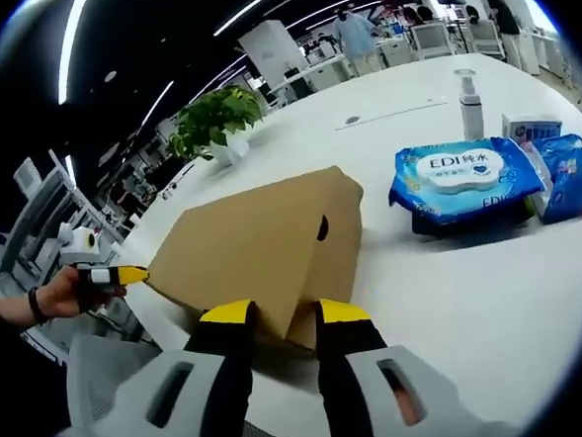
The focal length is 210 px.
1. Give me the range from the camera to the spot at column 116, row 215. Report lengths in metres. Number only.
3.89
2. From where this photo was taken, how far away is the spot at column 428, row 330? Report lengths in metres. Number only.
0.13
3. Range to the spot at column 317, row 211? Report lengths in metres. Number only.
0.15
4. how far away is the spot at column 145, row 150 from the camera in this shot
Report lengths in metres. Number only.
4.98
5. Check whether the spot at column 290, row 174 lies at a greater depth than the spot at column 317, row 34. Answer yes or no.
No.
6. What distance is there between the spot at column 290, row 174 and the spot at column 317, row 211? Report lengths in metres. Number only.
0.30
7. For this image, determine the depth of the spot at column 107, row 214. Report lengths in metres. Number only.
3.83
